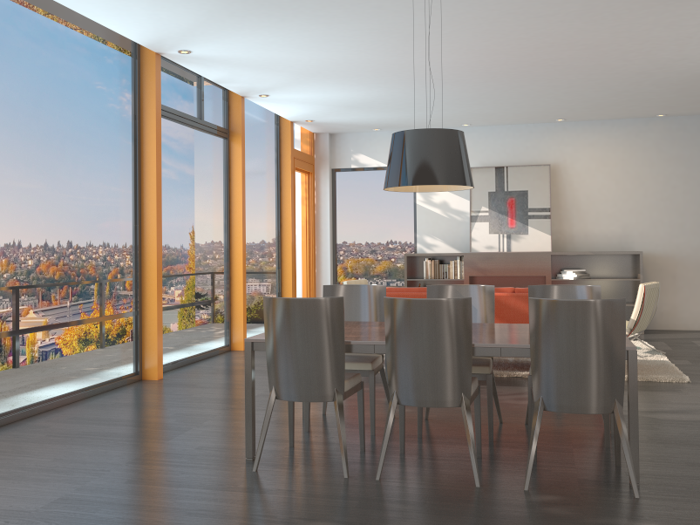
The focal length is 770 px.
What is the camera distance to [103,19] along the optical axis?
6267mm

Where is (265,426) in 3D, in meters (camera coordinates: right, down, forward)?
(-0.48, 0.92, 4.36)

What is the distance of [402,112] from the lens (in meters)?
10.8

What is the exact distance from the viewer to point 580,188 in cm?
1181

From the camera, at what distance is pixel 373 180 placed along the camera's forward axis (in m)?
12.6

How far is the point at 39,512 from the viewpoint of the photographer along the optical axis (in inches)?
144

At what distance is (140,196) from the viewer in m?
7.38

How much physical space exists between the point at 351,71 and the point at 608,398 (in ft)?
17.4

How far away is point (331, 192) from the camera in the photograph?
12756mm

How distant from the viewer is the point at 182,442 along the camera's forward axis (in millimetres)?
4971

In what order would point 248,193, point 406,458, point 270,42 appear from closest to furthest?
point 406,458, point 270,42, point 248,193

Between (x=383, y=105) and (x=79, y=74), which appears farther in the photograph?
(x=383, y=105)

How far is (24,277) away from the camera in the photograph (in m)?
5.75

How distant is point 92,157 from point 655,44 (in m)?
5.32

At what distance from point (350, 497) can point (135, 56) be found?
5.11 meters

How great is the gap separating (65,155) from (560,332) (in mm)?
4290

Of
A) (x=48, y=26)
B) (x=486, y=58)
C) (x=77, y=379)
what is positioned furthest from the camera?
(x=486, y=58)

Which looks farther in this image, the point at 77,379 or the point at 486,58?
the point at 486,58

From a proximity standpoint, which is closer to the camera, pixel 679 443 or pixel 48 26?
pixel 679 443

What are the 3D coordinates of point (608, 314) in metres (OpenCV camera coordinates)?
(1.28, 0.26, 3.88)

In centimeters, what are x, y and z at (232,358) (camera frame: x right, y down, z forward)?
(-134, 110, 882)

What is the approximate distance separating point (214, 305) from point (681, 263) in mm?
6895

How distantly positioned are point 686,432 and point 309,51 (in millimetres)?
4646
